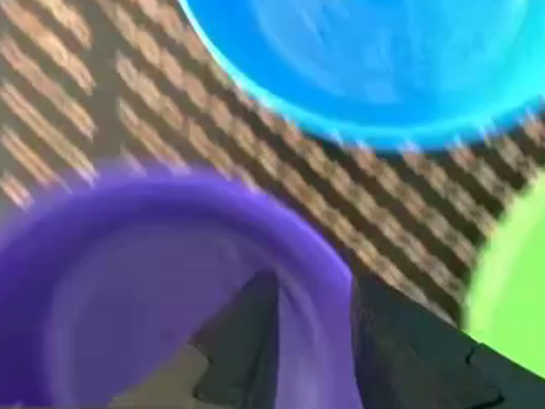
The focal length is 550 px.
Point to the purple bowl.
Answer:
(135, 294)

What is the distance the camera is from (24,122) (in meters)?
0.193

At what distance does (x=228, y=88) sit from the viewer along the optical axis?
0.627 ft

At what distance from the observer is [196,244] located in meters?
0.160

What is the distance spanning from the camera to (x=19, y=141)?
0.632ft

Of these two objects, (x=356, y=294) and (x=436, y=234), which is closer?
(x=356, y=294)

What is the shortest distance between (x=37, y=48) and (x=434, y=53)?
0.138 metres

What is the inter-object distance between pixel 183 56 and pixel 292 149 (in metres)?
0.050

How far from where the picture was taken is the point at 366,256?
0.617 feet

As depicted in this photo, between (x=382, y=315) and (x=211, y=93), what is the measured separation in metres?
0.126

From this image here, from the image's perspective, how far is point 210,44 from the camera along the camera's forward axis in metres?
0.141

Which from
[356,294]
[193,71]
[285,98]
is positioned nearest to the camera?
[356,294]

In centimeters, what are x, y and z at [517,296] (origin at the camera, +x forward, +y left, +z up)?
(18.1, -8.1, -3.0)

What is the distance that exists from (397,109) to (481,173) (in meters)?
0.041

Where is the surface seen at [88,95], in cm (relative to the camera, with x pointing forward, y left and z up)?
(19.2, 6.5, 3.8)

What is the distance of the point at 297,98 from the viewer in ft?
0.509

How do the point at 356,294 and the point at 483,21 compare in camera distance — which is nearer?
the point at 356,294

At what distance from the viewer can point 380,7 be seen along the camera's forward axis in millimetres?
184
